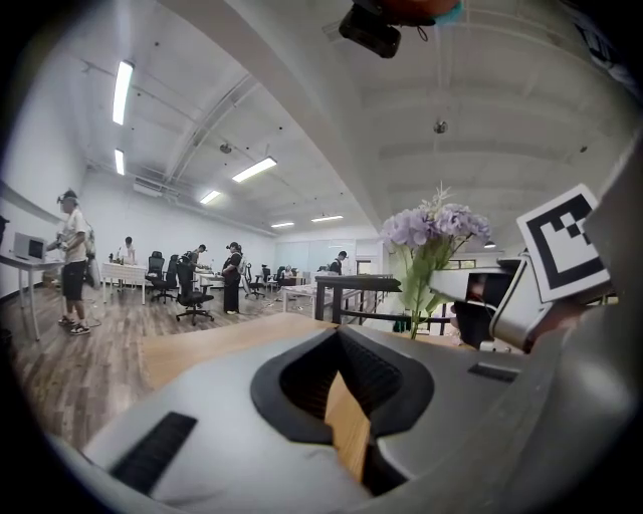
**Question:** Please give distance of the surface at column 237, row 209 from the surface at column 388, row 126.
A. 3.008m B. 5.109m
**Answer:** B.

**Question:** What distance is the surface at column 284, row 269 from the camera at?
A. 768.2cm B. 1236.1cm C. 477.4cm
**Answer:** C.

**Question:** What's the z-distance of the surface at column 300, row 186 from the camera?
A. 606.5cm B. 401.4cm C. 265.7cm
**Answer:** B.

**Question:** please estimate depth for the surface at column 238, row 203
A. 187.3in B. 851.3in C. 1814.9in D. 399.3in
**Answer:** A.

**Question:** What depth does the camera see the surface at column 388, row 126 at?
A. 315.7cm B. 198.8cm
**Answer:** B.

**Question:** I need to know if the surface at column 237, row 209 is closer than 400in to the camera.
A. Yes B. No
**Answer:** A.

